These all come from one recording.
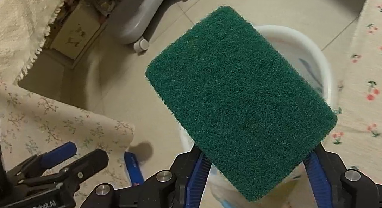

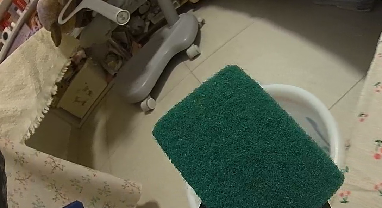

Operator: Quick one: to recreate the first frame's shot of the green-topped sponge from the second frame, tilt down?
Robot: yes
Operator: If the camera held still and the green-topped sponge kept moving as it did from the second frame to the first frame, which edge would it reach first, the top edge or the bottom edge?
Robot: the top edge
